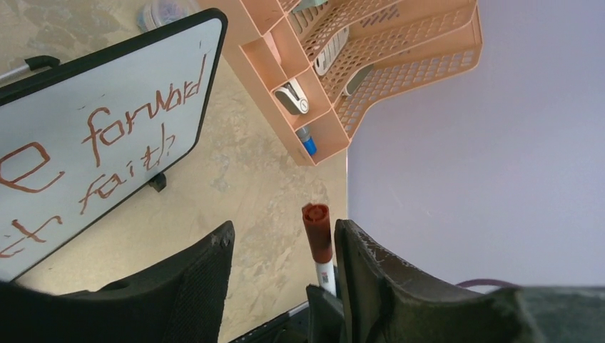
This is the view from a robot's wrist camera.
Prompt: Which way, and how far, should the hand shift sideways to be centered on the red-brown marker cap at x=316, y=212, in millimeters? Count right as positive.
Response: 12

